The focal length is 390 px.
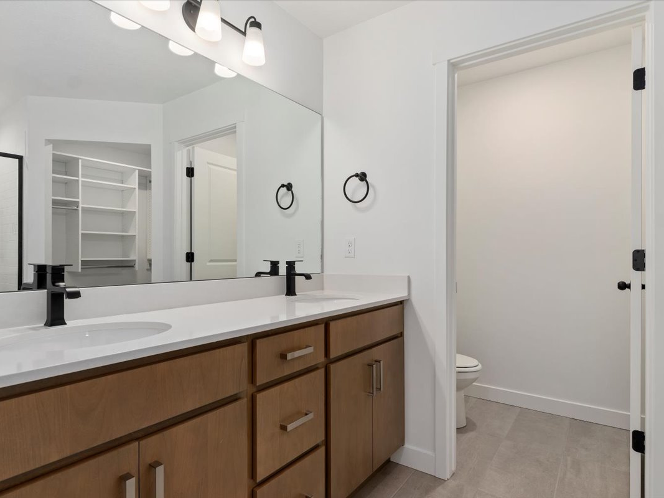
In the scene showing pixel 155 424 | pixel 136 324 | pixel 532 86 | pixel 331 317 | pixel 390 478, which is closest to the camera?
pixel 155 424

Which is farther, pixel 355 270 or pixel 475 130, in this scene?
pixel 475 130

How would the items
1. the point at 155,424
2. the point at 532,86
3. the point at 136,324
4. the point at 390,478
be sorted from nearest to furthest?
the point at 155,424, the point at 136,324, the point at 390,478, the point at 532,86

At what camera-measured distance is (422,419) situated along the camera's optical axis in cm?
199

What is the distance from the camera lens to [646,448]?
151 centimetres

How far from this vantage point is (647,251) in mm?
1507

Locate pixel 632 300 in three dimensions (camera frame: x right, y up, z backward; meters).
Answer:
(1.22, -0.21, -1.58)

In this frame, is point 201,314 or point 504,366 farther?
point 504,366

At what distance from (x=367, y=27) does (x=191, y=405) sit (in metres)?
2.13

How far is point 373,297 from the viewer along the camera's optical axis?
6.42ft

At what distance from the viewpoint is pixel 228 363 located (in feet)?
3.59

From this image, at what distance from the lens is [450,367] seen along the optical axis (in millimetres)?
1928

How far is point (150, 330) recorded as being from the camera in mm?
1250

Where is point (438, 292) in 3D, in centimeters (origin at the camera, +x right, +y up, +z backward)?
(53, -22, -194)

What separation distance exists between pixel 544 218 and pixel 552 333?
0.80 m

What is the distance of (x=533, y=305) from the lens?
2.79 m

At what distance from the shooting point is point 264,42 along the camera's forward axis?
202cm

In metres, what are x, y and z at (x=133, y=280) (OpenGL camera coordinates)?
(-0.75, -0.12, -1.47)

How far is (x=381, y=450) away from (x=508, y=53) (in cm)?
195

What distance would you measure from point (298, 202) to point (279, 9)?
1039 millimetres

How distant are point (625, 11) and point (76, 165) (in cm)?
215

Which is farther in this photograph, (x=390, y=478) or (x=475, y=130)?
(x=475, y=130)

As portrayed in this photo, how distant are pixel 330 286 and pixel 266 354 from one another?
1134 mm
